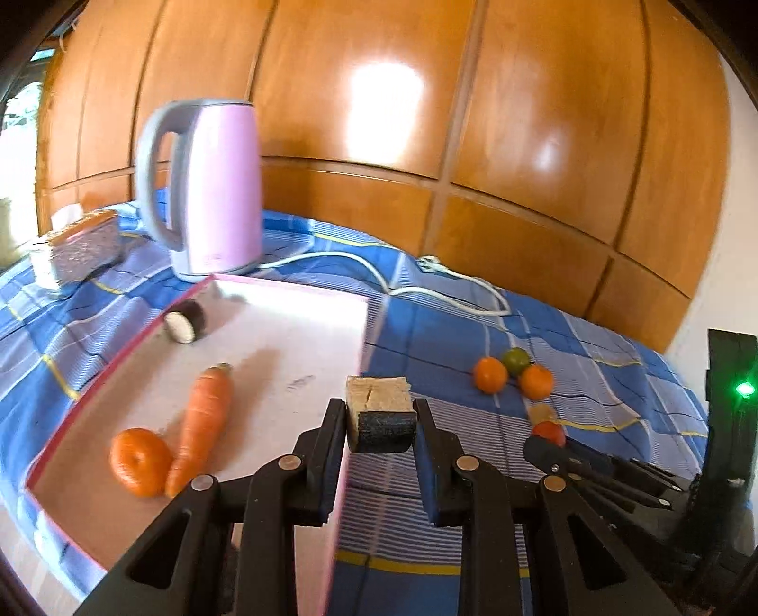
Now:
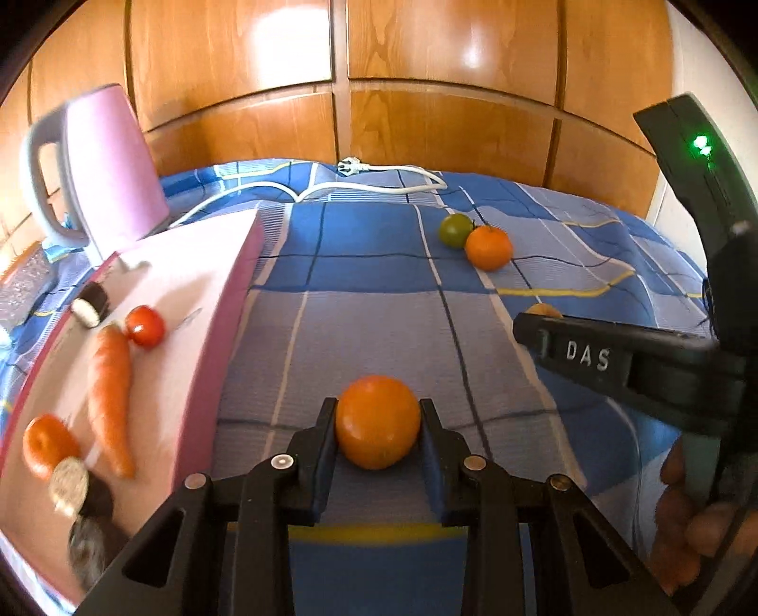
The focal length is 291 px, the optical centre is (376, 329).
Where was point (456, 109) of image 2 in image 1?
[531, 235]
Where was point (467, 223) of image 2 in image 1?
[524, 357]
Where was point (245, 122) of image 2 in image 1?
[349, 188]
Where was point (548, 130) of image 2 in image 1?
[601, 266]
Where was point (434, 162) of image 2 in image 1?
[500, 278]
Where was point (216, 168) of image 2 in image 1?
[311, 223]
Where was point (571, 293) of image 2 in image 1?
[586, 427]
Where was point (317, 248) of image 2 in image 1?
[407, 347]
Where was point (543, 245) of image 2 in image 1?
[574, 381]
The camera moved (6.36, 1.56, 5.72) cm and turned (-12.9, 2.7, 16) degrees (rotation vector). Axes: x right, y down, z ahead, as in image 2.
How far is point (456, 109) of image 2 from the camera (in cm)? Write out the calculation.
In image 1: (531, 235)
Lens distortion: too large to triangulate
Depth: about 36.0 cm
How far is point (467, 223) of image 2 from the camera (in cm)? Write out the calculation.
In image 1: (524, 357)
Lens distortion: too large to triangulate
Depth: about 23.5 cm
